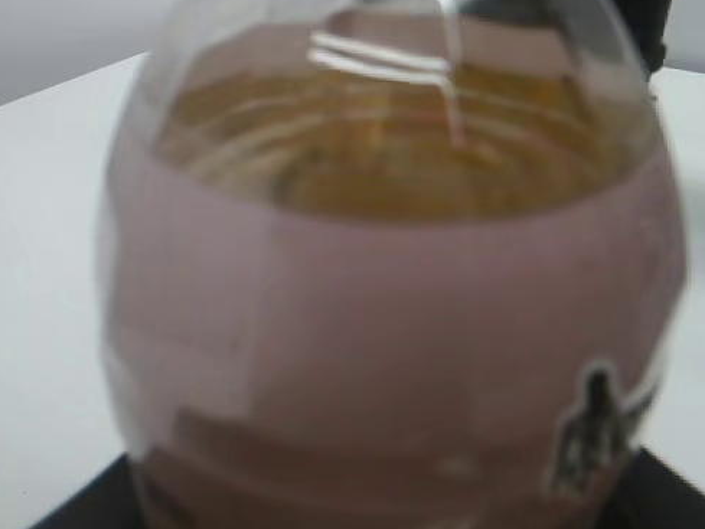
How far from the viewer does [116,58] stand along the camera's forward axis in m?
0.66

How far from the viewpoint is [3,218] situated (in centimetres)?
37.0

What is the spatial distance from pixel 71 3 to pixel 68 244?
0.36m

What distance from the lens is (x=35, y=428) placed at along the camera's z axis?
0.25 meters

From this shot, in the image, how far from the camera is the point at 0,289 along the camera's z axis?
318mm

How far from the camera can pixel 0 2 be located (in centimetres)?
56.1

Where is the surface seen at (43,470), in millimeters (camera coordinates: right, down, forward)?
(-98, 65, 235)

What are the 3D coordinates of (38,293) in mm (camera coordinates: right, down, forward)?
(-137, 12, 315)

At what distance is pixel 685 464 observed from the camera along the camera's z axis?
23.8cm

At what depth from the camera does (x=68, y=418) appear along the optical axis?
9.97 inches

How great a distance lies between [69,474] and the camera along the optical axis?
9.17 inches

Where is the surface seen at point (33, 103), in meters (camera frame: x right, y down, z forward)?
(-0.231, -0.117, 0.515)

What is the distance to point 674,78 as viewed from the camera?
1.807 ft
